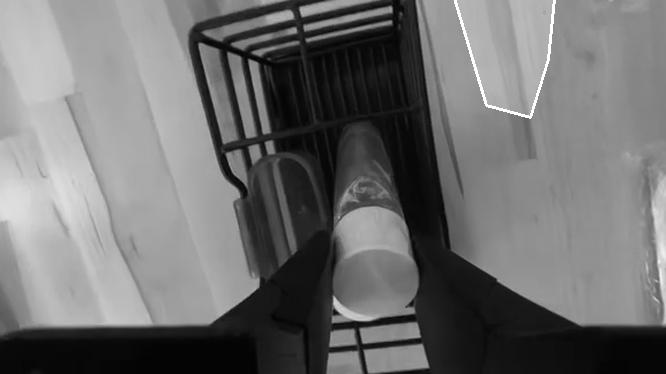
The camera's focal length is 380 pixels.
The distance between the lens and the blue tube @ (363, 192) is 114 mm.
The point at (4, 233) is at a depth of 264 mm.
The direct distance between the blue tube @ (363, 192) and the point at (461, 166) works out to 130 mm.
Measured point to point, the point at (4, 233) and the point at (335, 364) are 252 mm apart.
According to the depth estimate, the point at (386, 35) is 210 mm from the camera.
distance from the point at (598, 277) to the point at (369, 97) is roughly 176 mm
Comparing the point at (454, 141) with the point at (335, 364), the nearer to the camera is the point at (454, 141).
